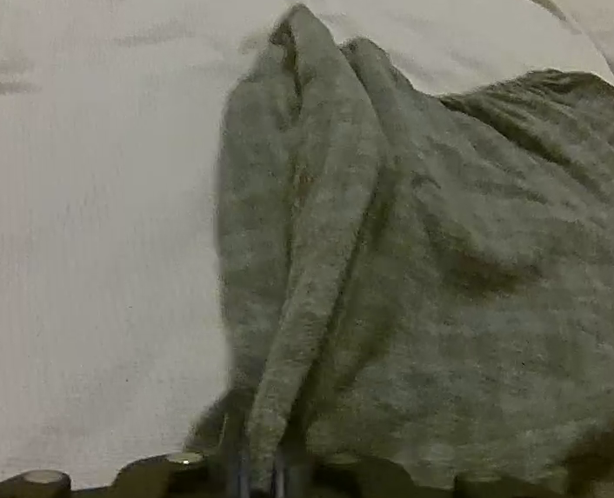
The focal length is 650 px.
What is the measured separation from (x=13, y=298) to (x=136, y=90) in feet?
0.56

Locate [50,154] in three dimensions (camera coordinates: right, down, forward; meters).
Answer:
(-0.118, -0.044, 0.283)

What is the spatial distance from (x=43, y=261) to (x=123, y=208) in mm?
46

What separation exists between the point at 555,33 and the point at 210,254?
1.763ft

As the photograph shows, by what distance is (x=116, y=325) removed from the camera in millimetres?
216

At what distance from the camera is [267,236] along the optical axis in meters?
0.25

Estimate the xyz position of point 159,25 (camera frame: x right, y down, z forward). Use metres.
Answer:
(-0.102, -0.157, 0.428)

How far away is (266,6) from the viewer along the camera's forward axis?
498 millimetres

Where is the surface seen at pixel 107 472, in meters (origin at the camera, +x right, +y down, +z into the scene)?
(-0.057, 0.064, 0.172)

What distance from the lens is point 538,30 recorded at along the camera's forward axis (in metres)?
0.62

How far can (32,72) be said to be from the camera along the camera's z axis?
1.118 ft

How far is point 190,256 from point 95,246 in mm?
38

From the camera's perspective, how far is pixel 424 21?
562 millimetres

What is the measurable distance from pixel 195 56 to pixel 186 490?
344 millimetres

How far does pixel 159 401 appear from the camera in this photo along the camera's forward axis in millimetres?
196

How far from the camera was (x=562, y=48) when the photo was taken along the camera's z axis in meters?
0.60

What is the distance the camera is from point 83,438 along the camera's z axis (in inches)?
7.04

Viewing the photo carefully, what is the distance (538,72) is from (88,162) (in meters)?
0.37
